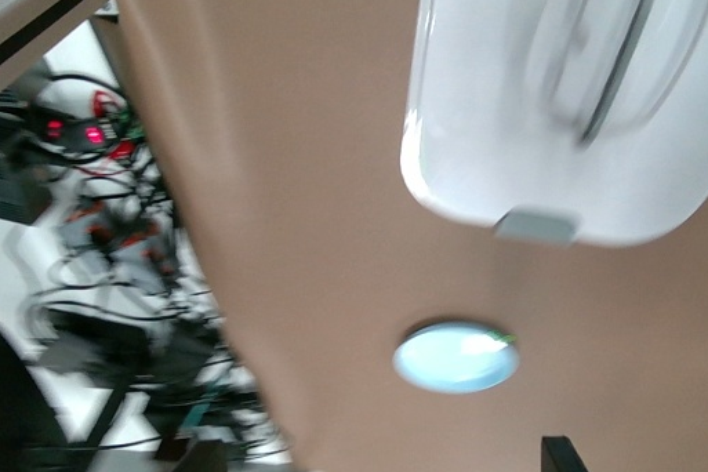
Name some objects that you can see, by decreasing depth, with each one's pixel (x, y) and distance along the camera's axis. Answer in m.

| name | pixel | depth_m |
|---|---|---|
| black power supply | [106, 351] | 0.919 |
| black power supply | [189, 347] | 0.907 |
| light blue round lid | [445, 356] | 0.859 |

